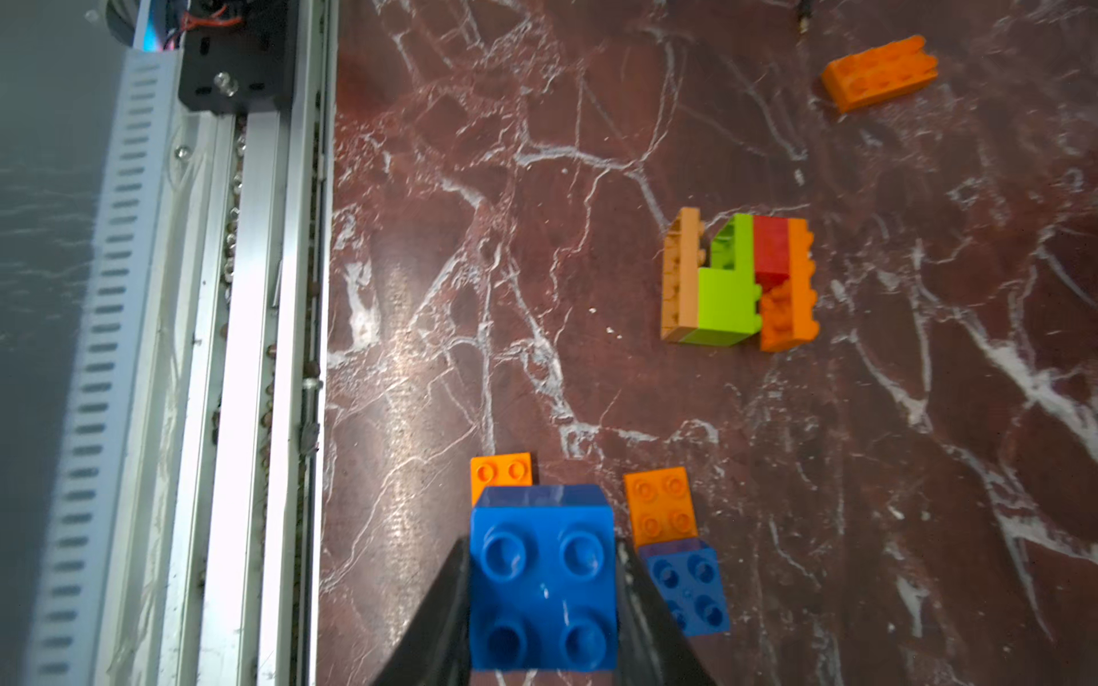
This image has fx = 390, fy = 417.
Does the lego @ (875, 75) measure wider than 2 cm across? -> yes
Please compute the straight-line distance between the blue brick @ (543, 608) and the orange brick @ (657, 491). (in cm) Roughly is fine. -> 14 cm
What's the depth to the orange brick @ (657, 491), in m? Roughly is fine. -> 0.20 m
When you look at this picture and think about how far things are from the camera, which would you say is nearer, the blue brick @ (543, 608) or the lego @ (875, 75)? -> the blue brick
